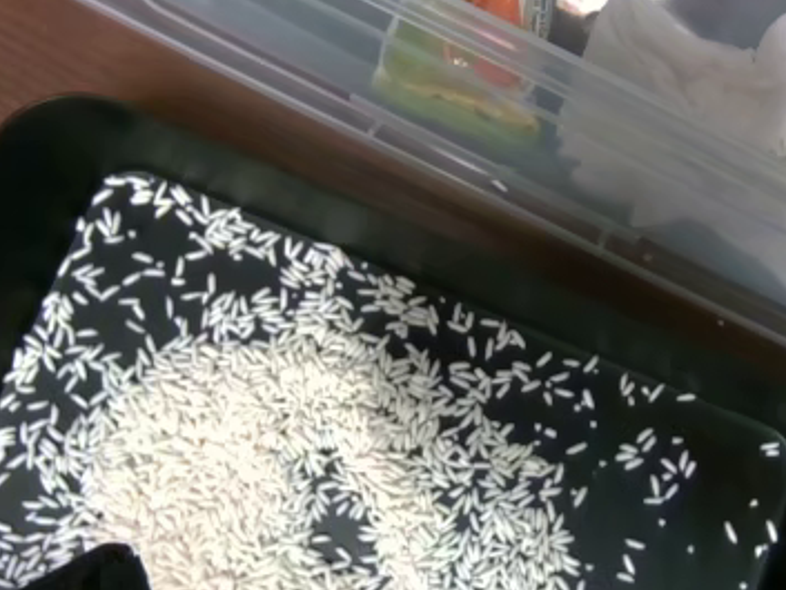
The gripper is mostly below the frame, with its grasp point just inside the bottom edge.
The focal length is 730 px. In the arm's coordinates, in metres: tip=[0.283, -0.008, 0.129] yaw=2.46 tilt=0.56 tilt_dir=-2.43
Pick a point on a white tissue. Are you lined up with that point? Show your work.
White tissue: at (758, 92)
Where the gripper would land: (428, 471)
Offset right in the image: about 0.094 m
Offset up in the image: about 0.113 m
Image right, in the arm's axes = (cos(yaw), sin(yaw)) = (cos(2.46), sin(2.46)) = (-0.777, 0.630)
Image up, in the arm's axes = (-sin(yaw), cos(yaw)) = (-0.630, -0.777)
Move = offset right * image right + offset up * image up = 0.094 * (-0.777, 0.630) + 0.113 * (-0.630, -0.777) = (-0.144, -0.029) m
New position = tip + move = (0.283, -0.008) + (-0.144, -0.029) = (0.139, -0.037) m
Length of the move = sqrt((-0.144)^2 + (-0.029)^2) = 0.147 m
Lined up (within 0.02 m)? 0.147 >= 0.02, so no
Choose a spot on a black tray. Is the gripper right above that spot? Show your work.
Black tray: at (76, 141)
Where the gripper would land: (428, 471)
Offset right in the image: about -0.105 m
Offset up in the image: about 0.098 m
Image right, in the arm's axes = (cos(yaw), sin(yaw)) = (cos(2.46), sin(2.46)) = (-0.777, 0.630)
Image up, in the arm's axes = (-sin(yaw), cos(yaw)) = (-0.630, -0.777)
Move = offset right * image right + offset up * image up = -0.105 * (-0.777, 0.630) + 0.098 * (-0.630, -0.777) = (0.020, -0.142) m
New position = tip + move = (0.283, -0.008) + (0.020, -0.142) = (0.303, -0.150) m
Length of the move = sqrt(0.020^2 + (-0.142)^2) = 0.143 m
Lined up (within 0.02 m)? 0.143 >= 0.02, so no
